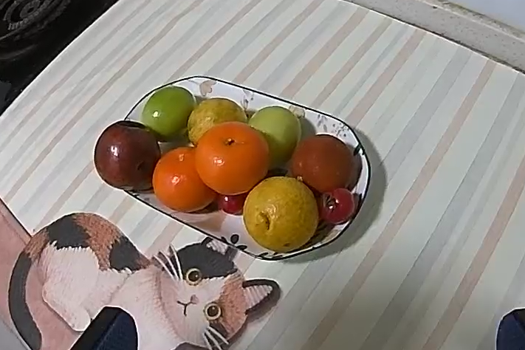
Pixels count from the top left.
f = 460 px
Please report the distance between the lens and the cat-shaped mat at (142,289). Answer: ~40.6 cm
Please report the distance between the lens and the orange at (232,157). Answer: ~36.2 cm
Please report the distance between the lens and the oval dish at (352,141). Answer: ~42.9 cm
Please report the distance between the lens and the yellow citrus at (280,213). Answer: ~35.3 cm
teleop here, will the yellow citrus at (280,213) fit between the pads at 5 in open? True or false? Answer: true
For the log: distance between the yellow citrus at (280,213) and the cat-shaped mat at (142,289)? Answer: ~16.6 cm
